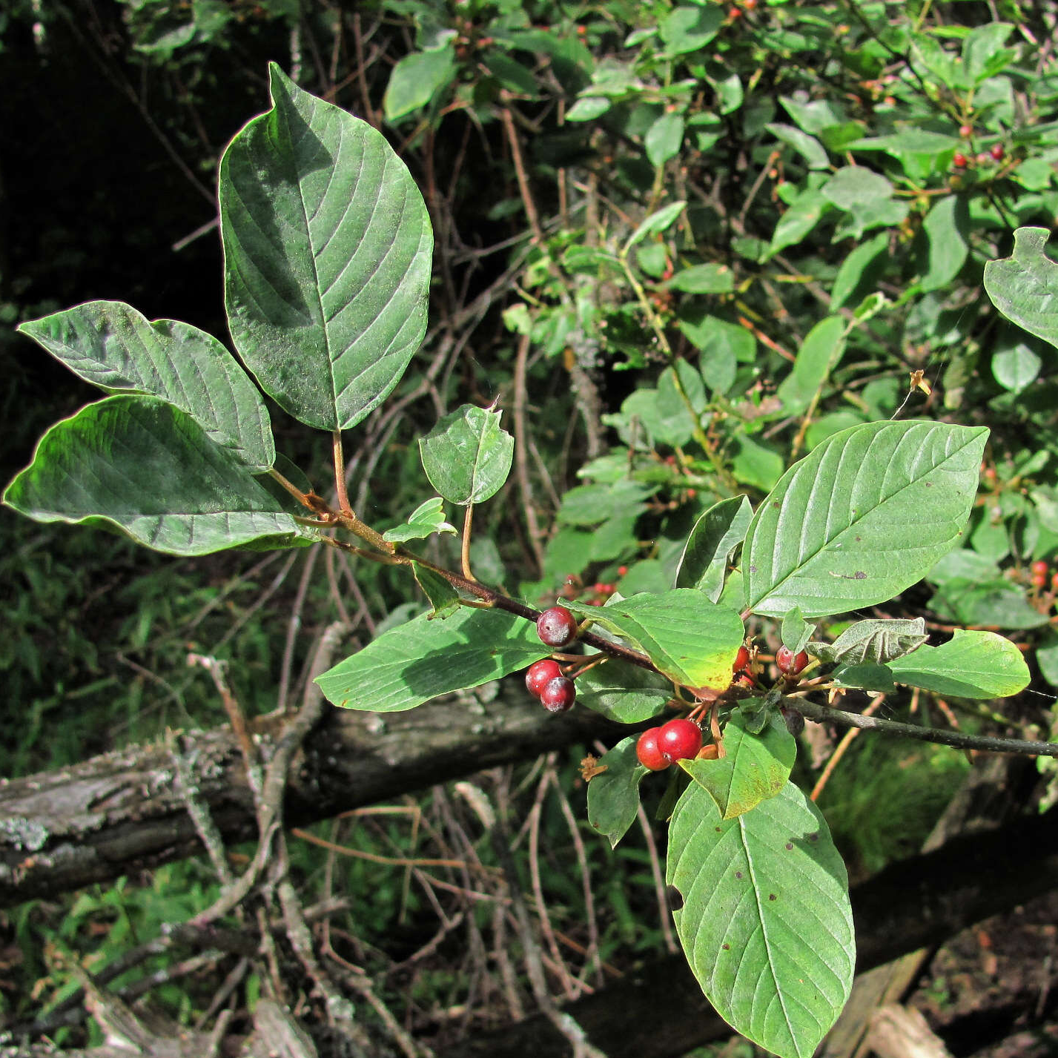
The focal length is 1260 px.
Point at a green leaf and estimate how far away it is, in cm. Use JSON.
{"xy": [322, 258], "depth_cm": 24.6}
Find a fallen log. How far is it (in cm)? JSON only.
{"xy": [880, 921], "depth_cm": 75.8}
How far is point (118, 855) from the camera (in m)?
0.578
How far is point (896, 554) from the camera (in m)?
0.272
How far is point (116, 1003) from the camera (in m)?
0.531
